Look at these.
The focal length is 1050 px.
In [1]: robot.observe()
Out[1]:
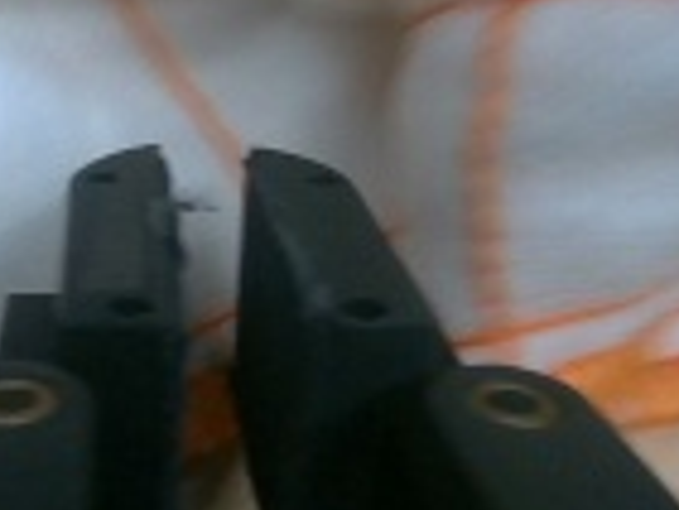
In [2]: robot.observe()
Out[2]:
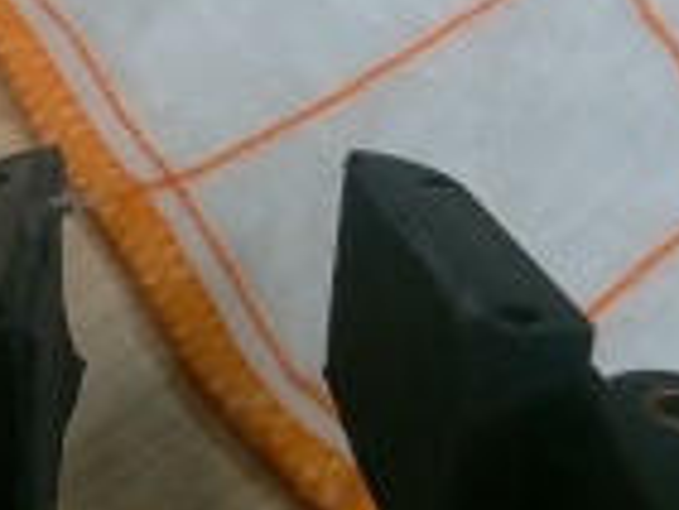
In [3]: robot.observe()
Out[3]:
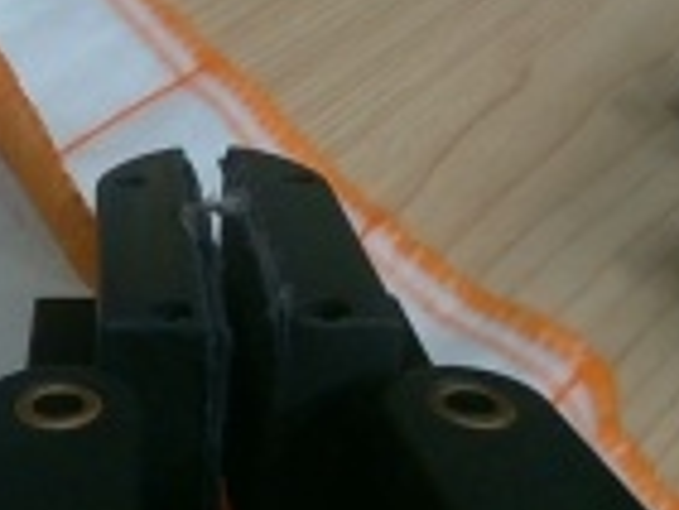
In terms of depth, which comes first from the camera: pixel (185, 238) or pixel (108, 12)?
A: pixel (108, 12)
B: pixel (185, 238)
B

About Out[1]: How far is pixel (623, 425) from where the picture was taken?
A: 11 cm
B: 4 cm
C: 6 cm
A

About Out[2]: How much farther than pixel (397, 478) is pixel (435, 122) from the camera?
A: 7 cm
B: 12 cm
A

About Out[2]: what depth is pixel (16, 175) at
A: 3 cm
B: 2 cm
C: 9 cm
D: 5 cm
C

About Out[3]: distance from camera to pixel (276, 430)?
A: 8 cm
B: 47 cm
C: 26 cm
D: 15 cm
A

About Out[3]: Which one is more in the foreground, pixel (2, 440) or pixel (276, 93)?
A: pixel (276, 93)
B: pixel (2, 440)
B

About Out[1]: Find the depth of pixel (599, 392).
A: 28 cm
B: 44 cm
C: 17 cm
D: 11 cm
D

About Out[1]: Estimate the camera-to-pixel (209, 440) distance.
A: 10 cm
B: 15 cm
A

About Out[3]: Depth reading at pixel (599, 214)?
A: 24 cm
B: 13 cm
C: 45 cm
A

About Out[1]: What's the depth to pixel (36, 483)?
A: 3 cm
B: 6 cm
B

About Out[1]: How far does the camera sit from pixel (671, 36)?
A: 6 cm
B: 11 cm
B

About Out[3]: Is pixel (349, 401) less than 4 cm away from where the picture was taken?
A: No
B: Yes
A

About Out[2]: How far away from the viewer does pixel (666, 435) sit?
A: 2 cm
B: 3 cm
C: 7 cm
C

